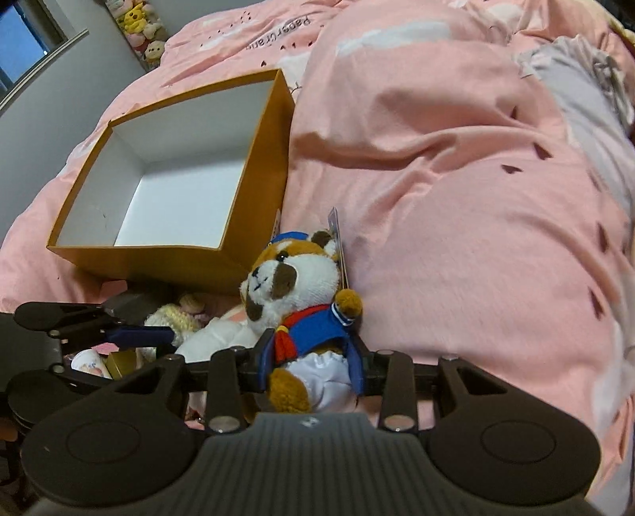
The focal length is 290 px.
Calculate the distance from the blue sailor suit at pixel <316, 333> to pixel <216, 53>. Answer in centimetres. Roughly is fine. The straight-line distance between the blue sailor suit at pixel <316, 333> and pixel <216, 53> is 74 cm.
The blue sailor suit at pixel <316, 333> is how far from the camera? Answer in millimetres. From the lens, the blue sailor suit at pixel <316, 333> is about 128 mm away.
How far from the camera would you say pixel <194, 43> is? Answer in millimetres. The distance from the camera to pixel <194, 43> is 716 mm.
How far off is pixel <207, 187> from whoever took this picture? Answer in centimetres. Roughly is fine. From the viewpoint of this photo, pixel <207, 187> is 38 cm away.
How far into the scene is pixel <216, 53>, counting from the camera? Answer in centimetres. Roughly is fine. From the lens, pixel <216, 53> is about 57 cm away.
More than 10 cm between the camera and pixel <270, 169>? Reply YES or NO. YES.
